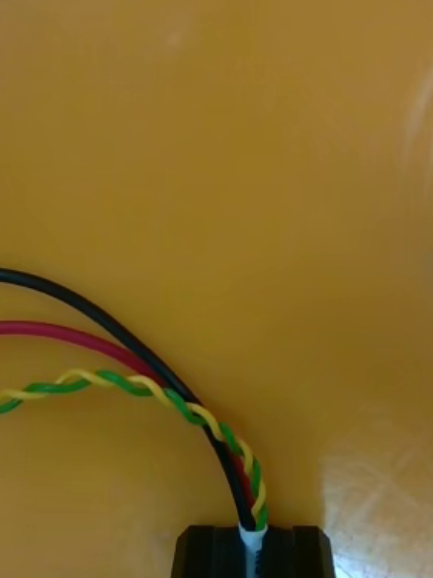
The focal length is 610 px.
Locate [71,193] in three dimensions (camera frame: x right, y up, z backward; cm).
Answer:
(-2.0, 1.3, -8.4)

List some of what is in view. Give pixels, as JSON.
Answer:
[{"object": "cable", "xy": [216, 432]}]

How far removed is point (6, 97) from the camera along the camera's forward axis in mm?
80

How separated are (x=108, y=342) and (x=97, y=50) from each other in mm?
41

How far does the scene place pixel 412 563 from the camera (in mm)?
104

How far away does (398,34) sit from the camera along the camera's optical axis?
75mm

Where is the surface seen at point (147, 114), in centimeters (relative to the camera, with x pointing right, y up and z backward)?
(-0.9, 2.3, -8.0)

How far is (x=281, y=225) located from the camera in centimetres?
8.4

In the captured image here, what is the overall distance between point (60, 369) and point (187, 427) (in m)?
0.021

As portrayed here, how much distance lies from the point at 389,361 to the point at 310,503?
28 mm

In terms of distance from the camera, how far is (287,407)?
0.308ft

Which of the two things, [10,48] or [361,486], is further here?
[361,486]

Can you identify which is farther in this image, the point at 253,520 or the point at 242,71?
the point at 253,520

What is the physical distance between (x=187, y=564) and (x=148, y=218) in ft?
0.174

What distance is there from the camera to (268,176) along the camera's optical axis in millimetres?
82

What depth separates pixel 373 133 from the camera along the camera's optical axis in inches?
3.13

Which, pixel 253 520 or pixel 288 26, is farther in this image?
pixel 253 520

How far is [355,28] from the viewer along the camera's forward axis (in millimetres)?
75
